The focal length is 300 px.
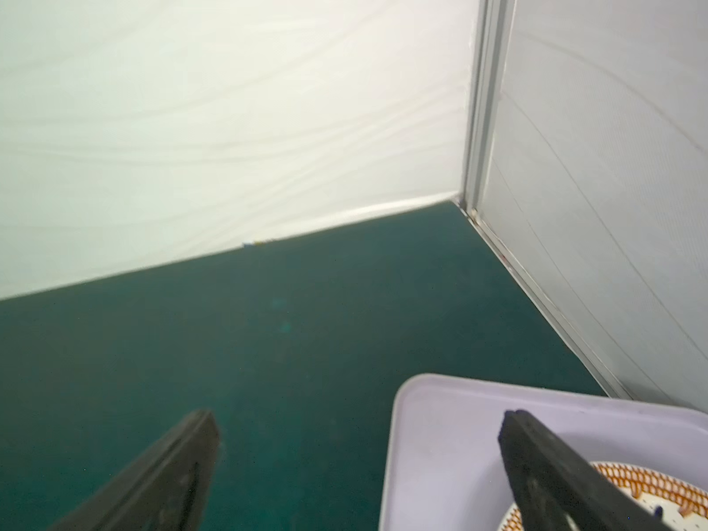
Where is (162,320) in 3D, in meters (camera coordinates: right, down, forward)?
(-0.263, 0.070, 0.411)

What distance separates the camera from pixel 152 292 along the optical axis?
0.454m

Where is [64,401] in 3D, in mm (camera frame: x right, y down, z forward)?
(-326, 142, 339)

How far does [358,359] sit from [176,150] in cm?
38.2

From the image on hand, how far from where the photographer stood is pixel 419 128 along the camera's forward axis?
0.456 meters

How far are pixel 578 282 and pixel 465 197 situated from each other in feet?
0.772

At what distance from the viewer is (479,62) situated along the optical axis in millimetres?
408

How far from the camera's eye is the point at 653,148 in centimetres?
24.3

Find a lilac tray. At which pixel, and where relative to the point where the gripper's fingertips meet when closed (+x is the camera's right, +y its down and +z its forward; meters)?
(448, 414), offset (0.087, 0.081, 0.184)

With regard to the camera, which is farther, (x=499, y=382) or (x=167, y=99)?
(x=167, y=99)

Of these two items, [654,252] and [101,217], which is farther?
[101,217]

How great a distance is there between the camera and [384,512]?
0.235 m

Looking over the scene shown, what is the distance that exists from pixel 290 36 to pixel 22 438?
1.679 ft

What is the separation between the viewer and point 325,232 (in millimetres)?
523

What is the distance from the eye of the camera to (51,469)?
0.289m

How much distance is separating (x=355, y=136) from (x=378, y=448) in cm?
38.3

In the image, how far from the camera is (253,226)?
0.521 metres

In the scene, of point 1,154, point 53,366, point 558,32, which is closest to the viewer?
point 558,32
